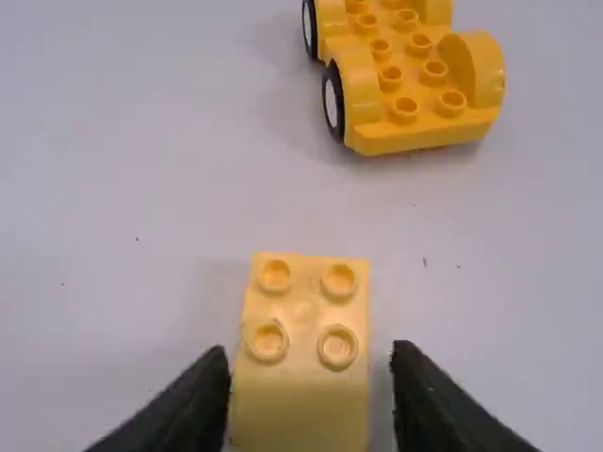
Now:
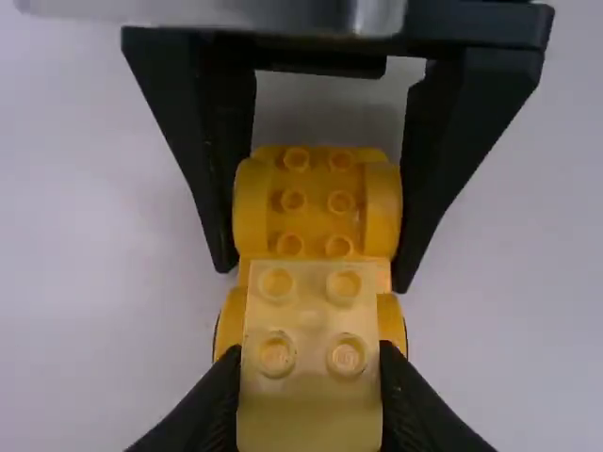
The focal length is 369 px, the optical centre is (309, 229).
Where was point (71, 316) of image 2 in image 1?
[88, 104]
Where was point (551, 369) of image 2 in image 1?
[530, 154]
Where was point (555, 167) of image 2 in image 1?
[527, 26]
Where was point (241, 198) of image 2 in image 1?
moved
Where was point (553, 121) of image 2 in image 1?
out of view
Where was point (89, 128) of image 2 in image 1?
out of view
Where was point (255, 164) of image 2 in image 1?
moved
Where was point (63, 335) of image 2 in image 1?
[79, 115]
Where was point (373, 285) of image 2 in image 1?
moved
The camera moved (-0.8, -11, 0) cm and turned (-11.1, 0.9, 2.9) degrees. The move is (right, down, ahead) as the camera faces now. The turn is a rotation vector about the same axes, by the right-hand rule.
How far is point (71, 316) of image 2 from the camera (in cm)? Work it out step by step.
Match in image 1: (88, 104)
Lens distortion: small
With the camera's turn undone = (88, 104) rotated by (11.1, -0.9, -2.9) degrees = (51, 29)
Shift in y = 29 - 316 = -287 px
Pixels from centre = 29 - 229 = -200 px
Depth = (focal length * move down - pixels from centre * move ahead) / shift = (369 * (-11) - (-200) * 0) / (-287) = (-4059 - 0) / (-287) = -4059 / (-287) = 14.1 cm
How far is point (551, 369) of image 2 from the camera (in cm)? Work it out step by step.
Match in image 1: (530, 154)
Lens distortion: small
With the camera's turn undone = (530, 154) rotated by (11.1, -0.9, -2.9) degrees = (530, 65)
Shift in y = 65 - 369 = -304 px
Pixels from centre = 65 - 229 = -164 px
Depth = (focal length * move down - pixels from centre * move ahead) / shift = (369 * (-11) - (-164) * 0) / (-304) = (-4059 - 0) / (-304) = -4059 / (-304) = 13.4 cm
